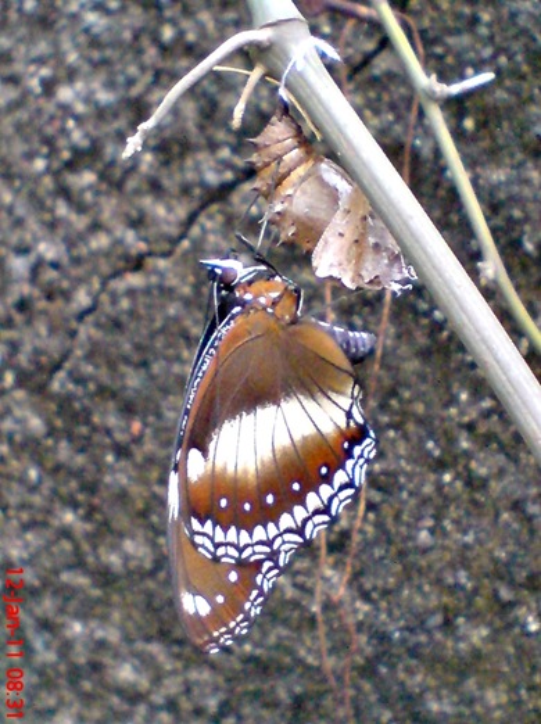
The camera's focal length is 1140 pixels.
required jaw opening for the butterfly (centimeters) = 2.3
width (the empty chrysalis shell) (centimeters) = 1.0
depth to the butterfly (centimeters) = 13.9
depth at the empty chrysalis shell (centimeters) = 12.3
